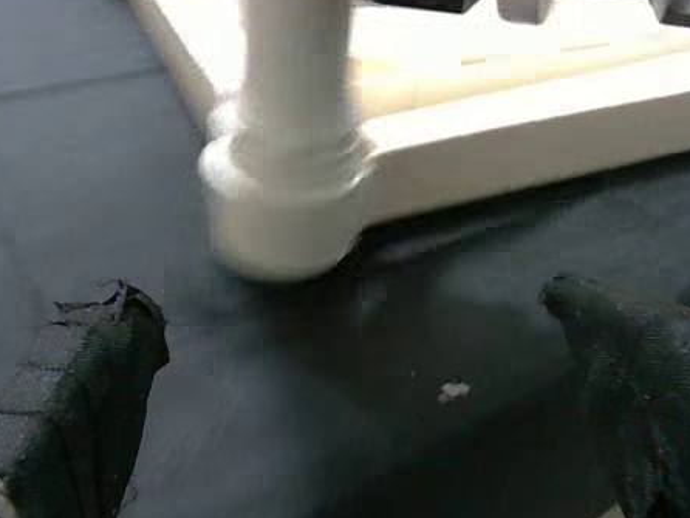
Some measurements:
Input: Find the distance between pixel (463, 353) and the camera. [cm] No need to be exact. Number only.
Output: 20
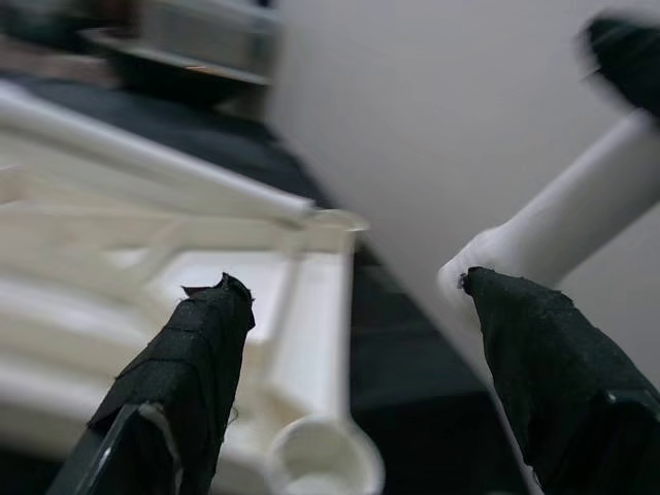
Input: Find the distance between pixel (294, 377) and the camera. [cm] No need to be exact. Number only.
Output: 30
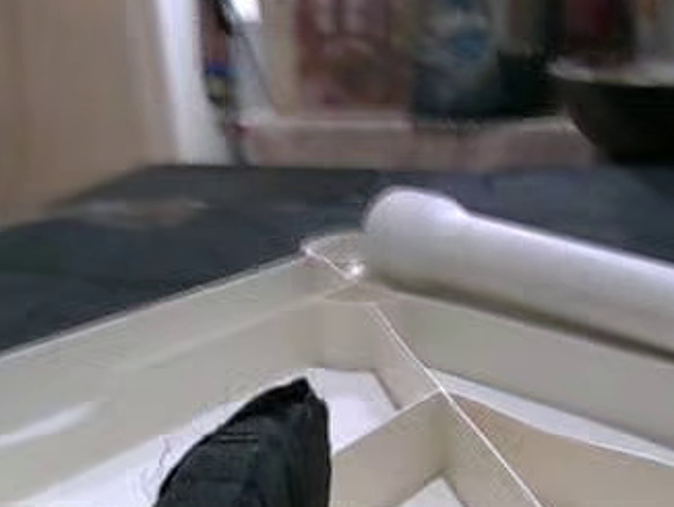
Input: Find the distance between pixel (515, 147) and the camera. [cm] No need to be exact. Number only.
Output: 115
